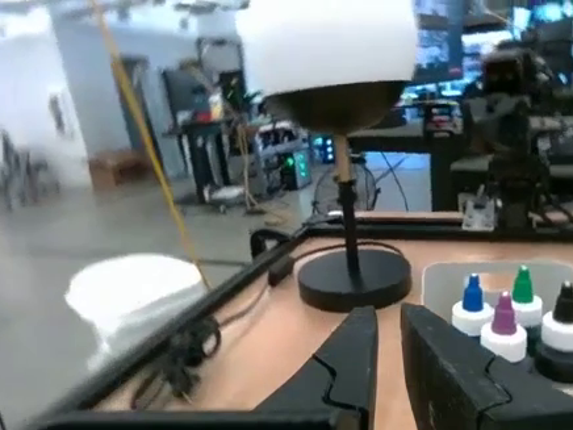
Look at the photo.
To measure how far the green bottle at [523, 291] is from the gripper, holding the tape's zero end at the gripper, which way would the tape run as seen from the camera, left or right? Right.
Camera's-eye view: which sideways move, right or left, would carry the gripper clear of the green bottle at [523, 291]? Left.
